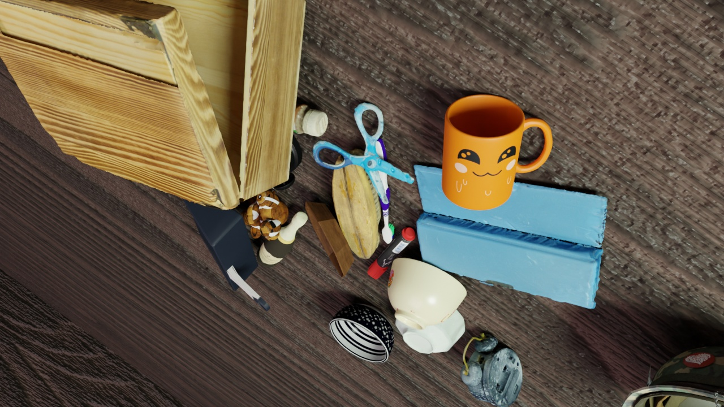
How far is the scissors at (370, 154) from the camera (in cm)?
65.6
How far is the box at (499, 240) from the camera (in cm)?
64.6
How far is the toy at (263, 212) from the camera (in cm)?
86.1
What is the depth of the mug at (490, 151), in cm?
54.7
